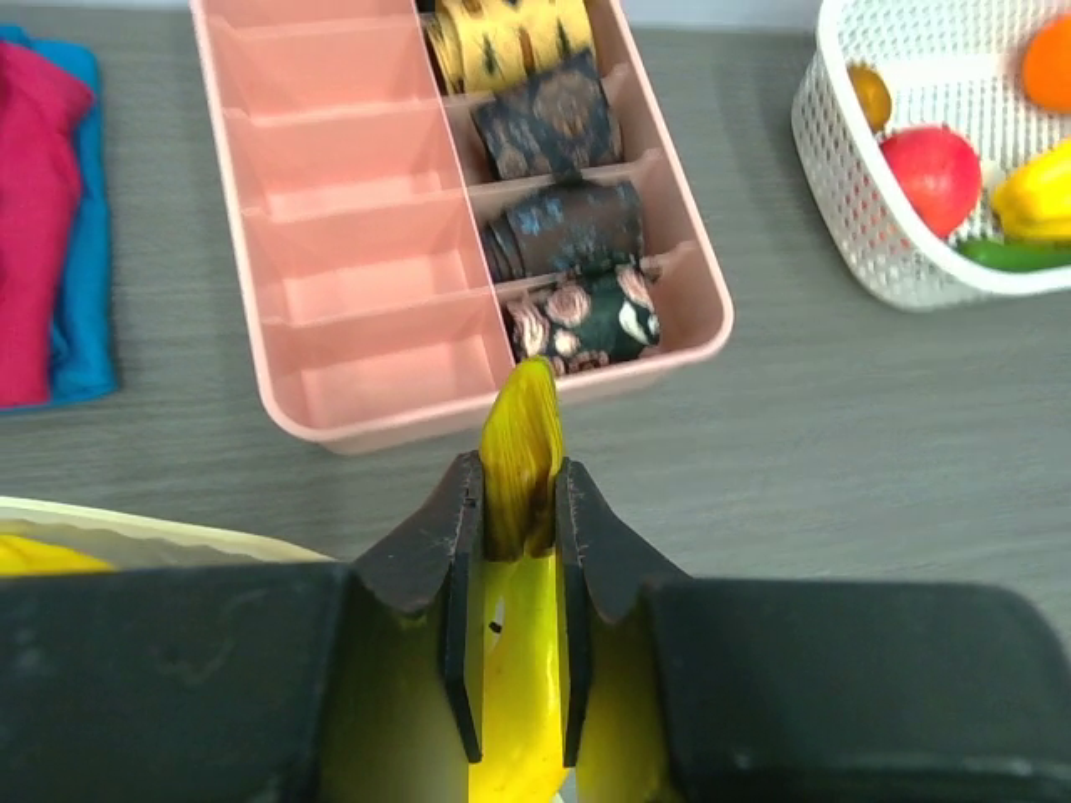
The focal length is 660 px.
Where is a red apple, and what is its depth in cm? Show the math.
Pixel: (934, 163)
Edges: (914, 128), (966, 218)
Span in the image = √((966 − 914)² + (218 − 128)²) = 104 px
Physical span ≈ 6.5 cm
Distance = focal length × physical span / span in the image = 660 × 6.5 / 104 = 41.2 cm
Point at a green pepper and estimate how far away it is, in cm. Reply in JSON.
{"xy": [1013, 258], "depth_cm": 45.0}
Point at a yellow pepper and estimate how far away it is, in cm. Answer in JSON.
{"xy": [1031, 201], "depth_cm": 45.2}
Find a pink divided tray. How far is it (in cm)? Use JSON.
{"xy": [358, 188], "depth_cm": 41.0}
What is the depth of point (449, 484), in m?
0.125
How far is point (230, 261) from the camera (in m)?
0.390
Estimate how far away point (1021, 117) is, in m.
0.526
